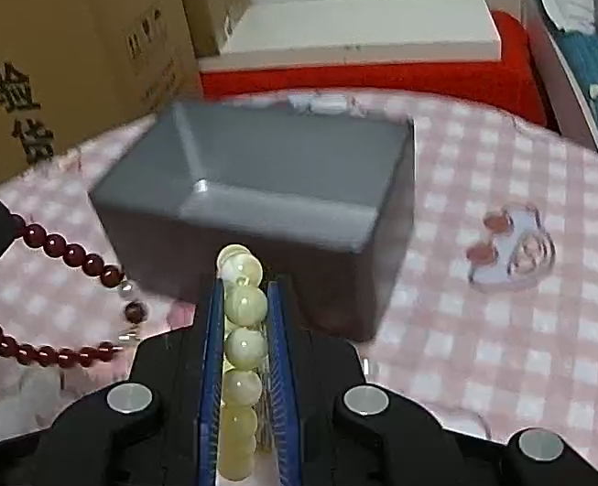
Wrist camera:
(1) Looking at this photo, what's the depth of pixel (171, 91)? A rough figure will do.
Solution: 104 cm
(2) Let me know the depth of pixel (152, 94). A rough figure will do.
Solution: 96 cm
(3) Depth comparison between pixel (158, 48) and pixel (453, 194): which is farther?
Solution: pixel (158, 48)
